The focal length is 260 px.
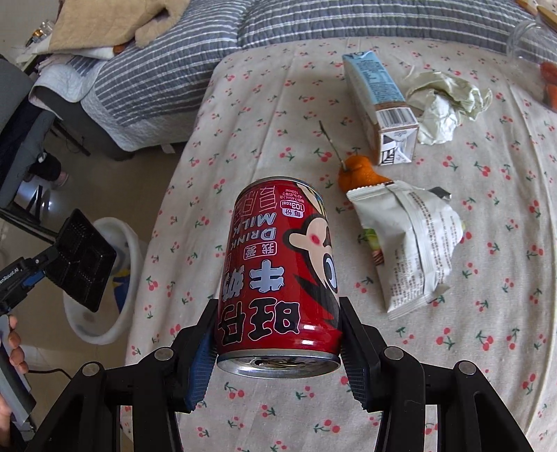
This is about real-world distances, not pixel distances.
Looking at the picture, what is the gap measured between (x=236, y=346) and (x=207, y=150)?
27.7 cm

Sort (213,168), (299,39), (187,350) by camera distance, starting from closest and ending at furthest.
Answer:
(187,350) < (213,168) < (299,39)

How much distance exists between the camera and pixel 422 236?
15.9 centimetres

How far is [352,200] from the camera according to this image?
177 mm

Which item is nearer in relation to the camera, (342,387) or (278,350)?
(278,350)

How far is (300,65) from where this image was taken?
0.298 meters

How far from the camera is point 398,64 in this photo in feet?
0.833

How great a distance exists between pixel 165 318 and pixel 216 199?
0.433ft

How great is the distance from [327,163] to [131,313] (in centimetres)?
28.3

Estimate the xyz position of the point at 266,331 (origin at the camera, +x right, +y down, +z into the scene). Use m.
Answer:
(-0.004, 0.028, 0.072)

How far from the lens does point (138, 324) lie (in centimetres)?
24.1

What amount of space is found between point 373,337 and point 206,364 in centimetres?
5.3

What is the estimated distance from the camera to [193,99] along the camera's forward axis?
500 mm

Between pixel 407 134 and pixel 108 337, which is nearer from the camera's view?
pixel 407 134

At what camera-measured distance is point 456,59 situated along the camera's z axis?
0.746 ft

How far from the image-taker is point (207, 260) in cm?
23.6

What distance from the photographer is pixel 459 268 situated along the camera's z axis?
6.59 inches

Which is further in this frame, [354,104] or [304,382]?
[354,104]

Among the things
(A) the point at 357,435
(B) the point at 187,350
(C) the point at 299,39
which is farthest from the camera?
(C) the point at 299,39

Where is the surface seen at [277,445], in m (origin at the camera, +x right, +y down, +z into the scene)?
(-0.002, 0.168, 0.157)

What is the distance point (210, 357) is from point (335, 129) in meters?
0.238

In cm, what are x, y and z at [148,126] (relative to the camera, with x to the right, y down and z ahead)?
(-37.4, -30.9, 62.5)

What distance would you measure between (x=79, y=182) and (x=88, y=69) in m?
0.714
